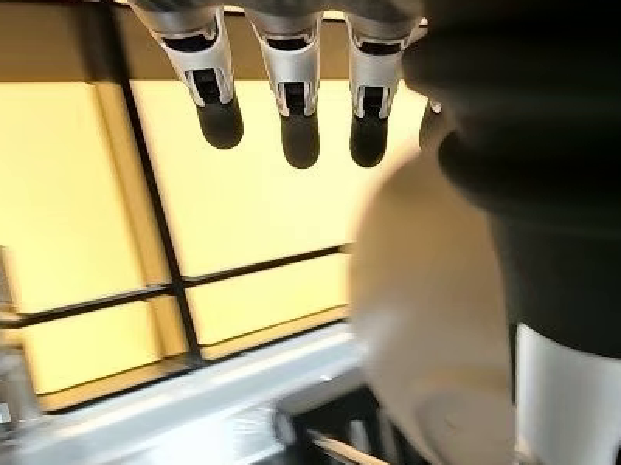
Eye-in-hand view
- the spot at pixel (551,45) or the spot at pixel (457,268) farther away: the spot at pixel (457,268)
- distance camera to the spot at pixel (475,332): 0.14 m
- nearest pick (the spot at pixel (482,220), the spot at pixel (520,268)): the spot at pixel (520,268)
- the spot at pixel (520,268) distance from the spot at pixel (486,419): 0.09 m
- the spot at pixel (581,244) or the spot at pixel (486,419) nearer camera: the spot at pixel (581,244)
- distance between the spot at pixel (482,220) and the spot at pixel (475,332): 0.03 m
